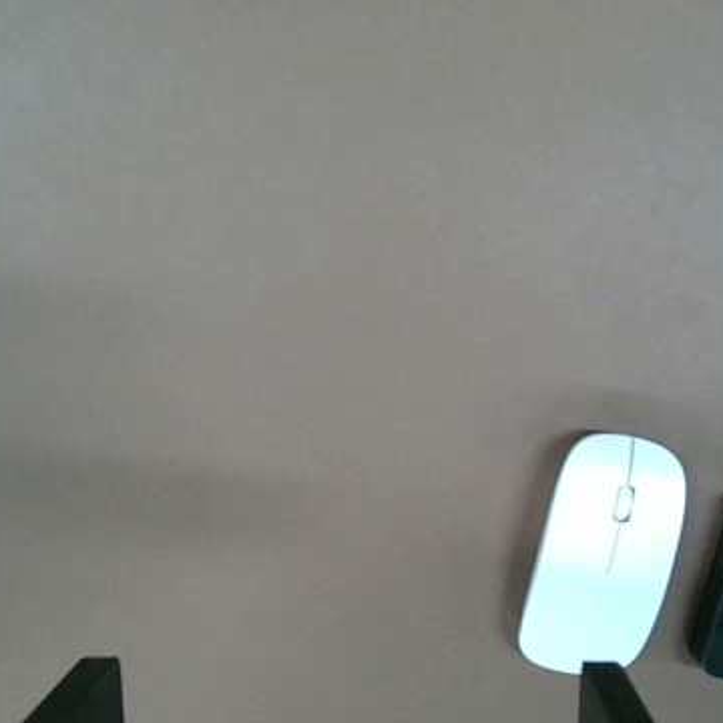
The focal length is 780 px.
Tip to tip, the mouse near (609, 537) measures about 4.2 inches.
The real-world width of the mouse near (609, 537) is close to 2.2 inches.
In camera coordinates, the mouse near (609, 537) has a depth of 12.8 inches.
